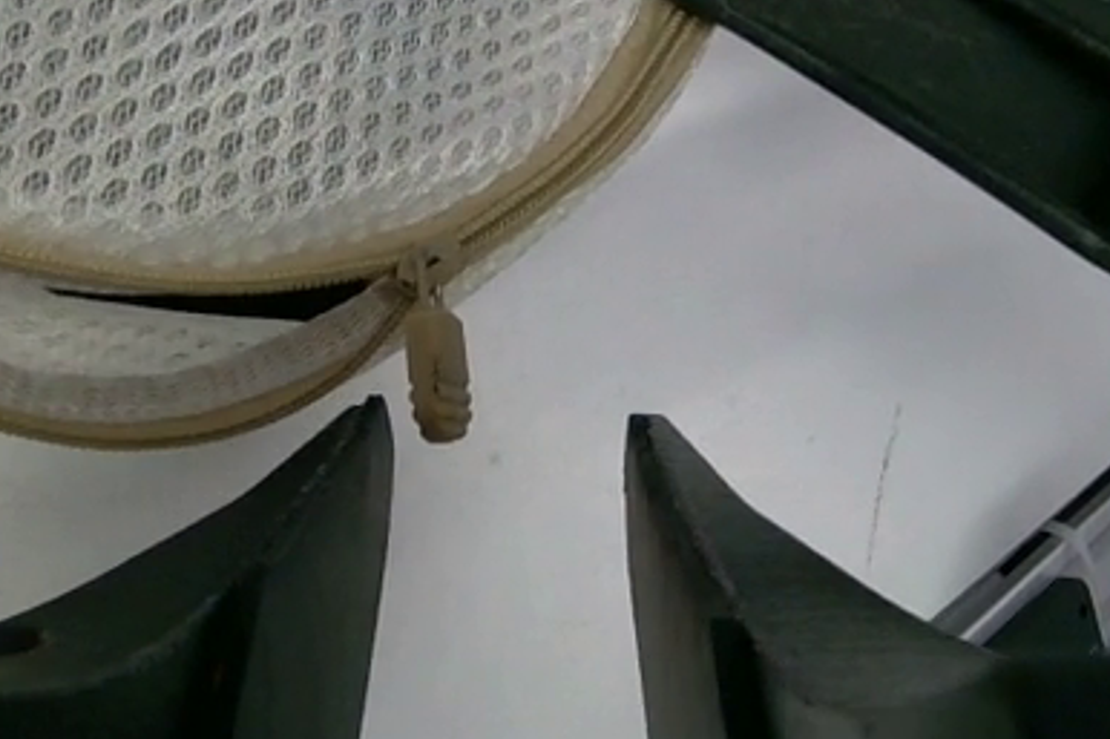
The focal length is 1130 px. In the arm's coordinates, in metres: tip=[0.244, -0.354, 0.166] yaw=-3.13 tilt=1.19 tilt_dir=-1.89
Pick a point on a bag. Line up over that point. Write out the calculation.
Bag: pixel (142, 1)
Where the gripper would land: (125, 462)
Gap right in the image ≈ -0.054 m
Gap up in the image ≈ 0.043 m
Image right, in the arm's axes = (cos(yaw), sin(yaw)) = (cos(-3.13), sin(-3.13)) = (-1.000, -0.012)
Image up, in the arm's axes = (-sin(yaw), cos(yaw)) = (0.012, -1.000)
Move = gap right × image right + gap up × image up = -0.054 × (-1.000, -0.012) + 0.043 × (0.012, -1.000) = (0.055, -0.042) m
New position = tip + move = (0.244, -0.354) + (0.055, -0.042) = (0.299, -0.396) m
Distance to move = √(0.055² + (-0.042)²) = 0.069 m
Lined up already (within 0.02 m)? 0.069 ≥ 0.02, so no
